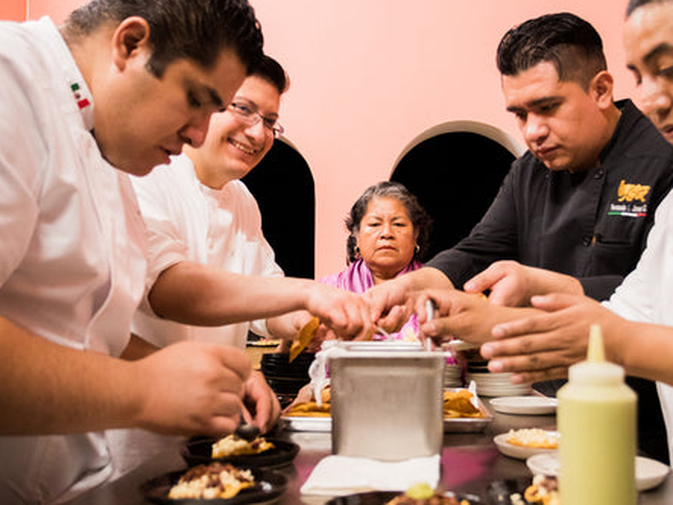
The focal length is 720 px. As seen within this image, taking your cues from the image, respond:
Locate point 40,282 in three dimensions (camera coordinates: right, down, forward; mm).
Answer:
(-545, 54, 1364)

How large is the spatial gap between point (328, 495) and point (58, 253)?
656mm

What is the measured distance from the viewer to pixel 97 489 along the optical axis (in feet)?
3.95

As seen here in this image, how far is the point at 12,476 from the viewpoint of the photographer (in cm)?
137

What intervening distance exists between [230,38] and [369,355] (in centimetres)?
74

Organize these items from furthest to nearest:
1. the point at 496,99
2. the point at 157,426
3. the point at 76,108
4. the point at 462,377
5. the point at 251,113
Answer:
the point at 496,99 > the point at 251,113 > the point at 462,377 > the point at 76,108 > the point at 157,426

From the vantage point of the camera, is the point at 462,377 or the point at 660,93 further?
the point at 462,377

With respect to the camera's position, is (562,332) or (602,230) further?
(602,230)

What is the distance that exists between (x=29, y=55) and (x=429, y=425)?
3.22 ft

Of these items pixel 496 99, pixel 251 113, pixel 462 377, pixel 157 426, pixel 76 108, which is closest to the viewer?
pixel 157 426

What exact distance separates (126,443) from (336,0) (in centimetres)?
372

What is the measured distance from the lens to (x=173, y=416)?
1.16 meters

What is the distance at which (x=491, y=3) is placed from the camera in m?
4.60

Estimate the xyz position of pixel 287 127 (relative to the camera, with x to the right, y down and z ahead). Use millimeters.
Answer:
(-317, -823, 4737)

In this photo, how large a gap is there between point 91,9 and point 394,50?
11.1ft

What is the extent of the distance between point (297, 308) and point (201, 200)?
1098mm

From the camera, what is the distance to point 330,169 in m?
4.72

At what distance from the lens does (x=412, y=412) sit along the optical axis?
1.28m

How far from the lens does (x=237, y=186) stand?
3375mm

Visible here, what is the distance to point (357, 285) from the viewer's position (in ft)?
13.7

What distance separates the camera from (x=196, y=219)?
2.87 metres

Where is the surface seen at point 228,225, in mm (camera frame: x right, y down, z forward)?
(-447, -111, 3025)
